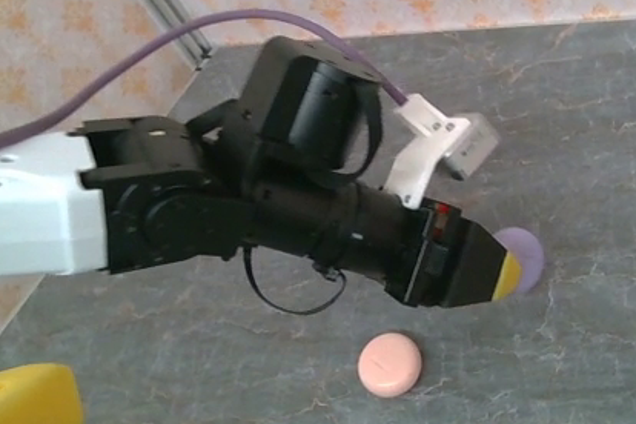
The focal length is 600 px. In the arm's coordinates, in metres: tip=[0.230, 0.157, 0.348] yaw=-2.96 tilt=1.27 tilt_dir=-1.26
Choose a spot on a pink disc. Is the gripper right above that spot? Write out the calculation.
Pink disc: at (390, 361)
Going straight down, the gripper lands: below the picture
Error right in the picture ≈ -0.120 m
Error up in the picture ≈ 0.177 m
Picture right, in the arm's axes = (cos(yaw), sin(yaw)) = (cos(-2.96), sin(-2.96)) = (-0.984, -0.181)
Picture up, in the arm's axes = (-sin(yaw), cos(yaw)) = (0.181, -0.984)
Move = error right × picture right + error up × picture up = -0.120 × (-0.984, -0.181) + 0.177 × (0.181, -0.984) = (0.150, -0.152) m
Goal = tip + move = (0.230, 0.157) + (0.150, -0.152) = (0.380, 0.005) m
Distance to move = √(0.150² + (-0.152)²) = 0.214 m
Lined up (within 0.02 m)? 0.214 ≥ 0.02, so no
